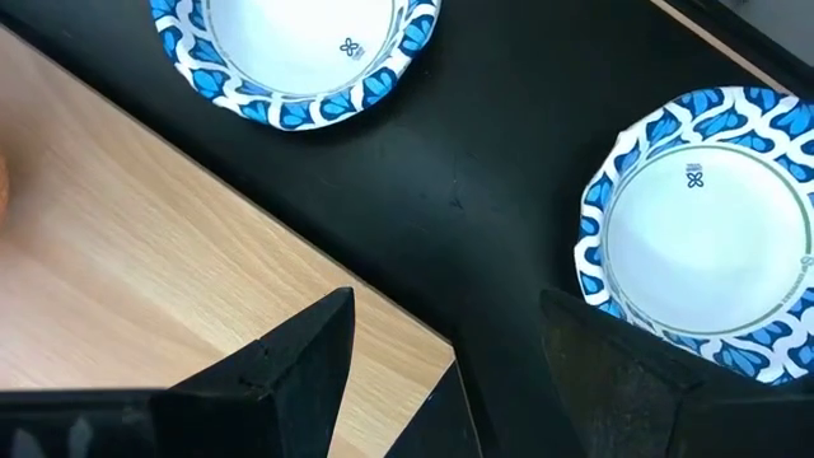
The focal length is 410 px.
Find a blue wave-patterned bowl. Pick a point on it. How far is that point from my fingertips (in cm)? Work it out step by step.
Where the fingertips would meet: at (448, 305), depth ≈ 11.0 cm
Blue wave-patterned bowl: at (293, 62), depth ≈ 28.8 cm
Ahead = object depth - fingertip depth = 28.8 - 11.0 = 17.8 cm
Right of the fingertips ≈ -9.3 cm
Down from the fingertips ≈ -13.9 cm
Total distance = √(ahead² + right² + down²) = √(17.8² + (-9.3)² + (-13.9)²) = 24.4 cm
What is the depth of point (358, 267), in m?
0.295
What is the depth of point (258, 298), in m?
0.254
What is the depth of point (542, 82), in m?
0.289
